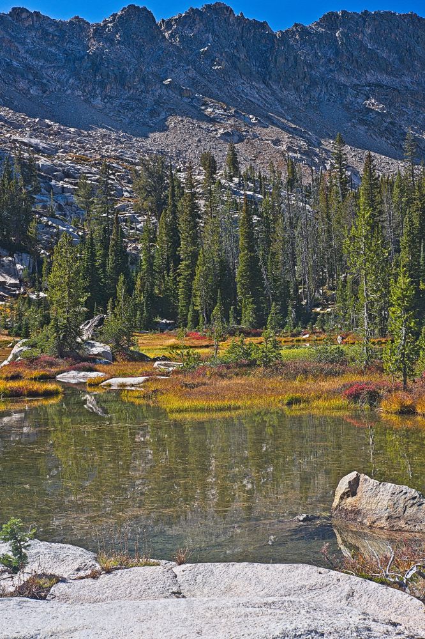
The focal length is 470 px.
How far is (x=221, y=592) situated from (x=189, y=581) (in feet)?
1.85

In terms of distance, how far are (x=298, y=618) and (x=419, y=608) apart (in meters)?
1.77

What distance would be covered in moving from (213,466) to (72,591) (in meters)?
7.93

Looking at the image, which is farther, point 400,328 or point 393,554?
point 400,328

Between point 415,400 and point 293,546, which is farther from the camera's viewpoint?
point 415,400

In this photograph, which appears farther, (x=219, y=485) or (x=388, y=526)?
(x=219, y=485)

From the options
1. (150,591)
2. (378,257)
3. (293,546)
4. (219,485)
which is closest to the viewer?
(150,591)

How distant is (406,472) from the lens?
508 inches

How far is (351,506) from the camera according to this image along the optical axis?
32.5ft

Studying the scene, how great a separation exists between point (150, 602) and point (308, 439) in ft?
40.8

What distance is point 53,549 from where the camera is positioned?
8.01 meters

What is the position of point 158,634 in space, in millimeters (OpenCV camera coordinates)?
(-532, 3106, 4629)

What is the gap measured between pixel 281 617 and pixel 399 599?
6.28 feet

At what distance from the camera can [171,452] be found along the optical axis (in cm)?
1571

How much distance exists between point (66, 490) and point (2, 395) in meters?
21.1

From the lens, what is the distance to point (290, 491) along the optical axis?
11625mm

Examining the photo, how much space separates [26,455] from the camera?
1574 cm

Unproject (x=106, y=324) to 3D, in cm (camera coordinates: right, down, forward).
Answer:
(-1136, 58, 5050)

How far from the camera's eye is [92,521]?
9977 millimetres

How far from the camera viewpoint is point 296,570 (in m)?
7.00

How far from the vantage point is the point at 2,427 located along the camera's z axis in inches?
819

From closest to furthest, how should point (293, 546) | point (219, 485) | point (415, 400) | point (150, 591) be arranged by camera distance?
point (150, 591) < point (293, 546) < point (219, 485) < point (415, 400)

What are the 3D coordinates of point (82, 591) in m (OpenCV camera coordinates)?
(-1.78, 3.71, 6.42)
